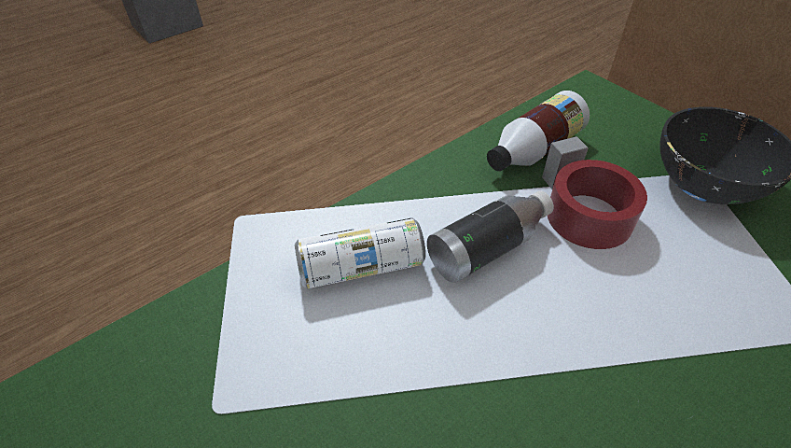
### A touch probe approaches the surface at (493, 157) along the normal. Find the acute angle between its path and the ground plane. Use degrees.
0°.

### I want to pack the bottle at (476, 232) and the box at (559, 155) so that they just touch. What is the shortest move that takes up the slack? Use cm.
5.2 centimeters.

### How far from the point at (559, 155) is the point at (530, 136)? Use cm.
4.6 centimeters.

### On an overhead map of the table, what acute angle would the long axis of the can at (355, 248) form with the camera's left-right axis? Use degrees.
14°.

